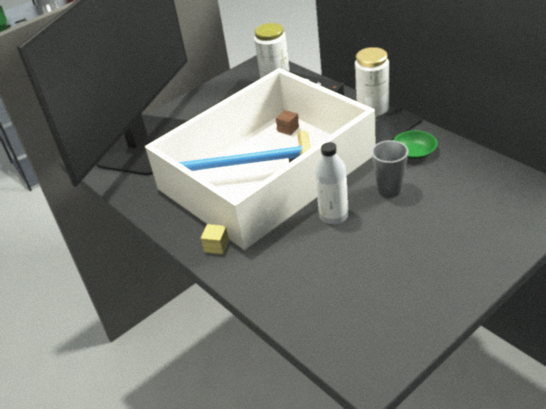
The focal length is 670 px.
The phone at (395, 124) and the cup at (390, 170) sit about twenty-seven centimetres from each other.
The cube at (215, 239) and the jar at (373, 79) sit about fifty-five centimetres from each other.
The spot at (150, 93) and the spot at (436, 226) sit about seventy-six centimetres from each other.
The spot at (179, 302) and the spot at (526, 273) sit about one hundred fifty-one centimetres from each other.
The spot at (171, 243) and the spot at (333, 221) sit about thirty-four centimetres from each other.
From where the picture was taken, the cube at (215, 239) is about one hundred thirty-two centimetres away.
